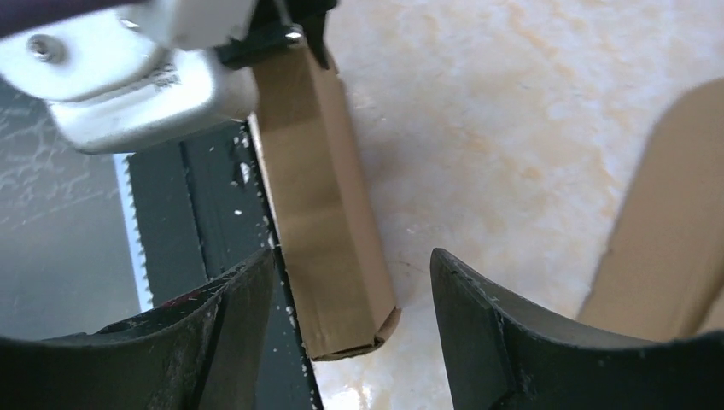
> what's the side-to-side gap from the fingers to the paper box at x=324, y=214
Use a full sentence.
The side-to-side move that centers the gripper on the paper box at x=324, y=214 is 1.2 centimeters to the left.
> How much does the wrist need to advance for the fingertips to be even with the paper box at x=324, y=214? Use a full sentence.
Ignoring sideways offset, the paper box at x=324, y=214 is ahead of the fingertips along the tool axis by 2.1 centimeters.
